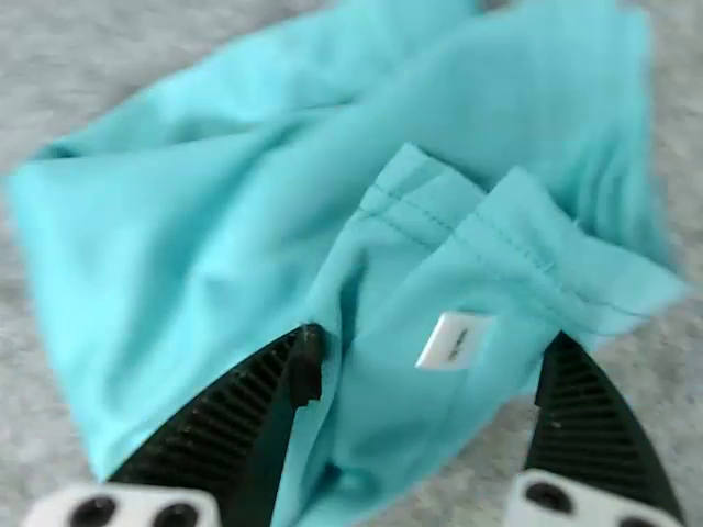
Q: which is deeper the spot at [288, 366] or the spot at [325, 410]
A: spot at [325, 410]
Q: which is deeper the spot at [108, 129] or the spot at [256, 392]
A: spot at [108, 129]
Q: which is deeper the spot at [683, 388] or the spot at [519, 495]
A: spot at [683, 388]
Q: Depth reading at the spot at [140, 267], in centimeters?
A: 13.9
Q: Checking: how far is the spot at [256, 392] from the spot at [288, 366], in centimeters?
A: 1.2
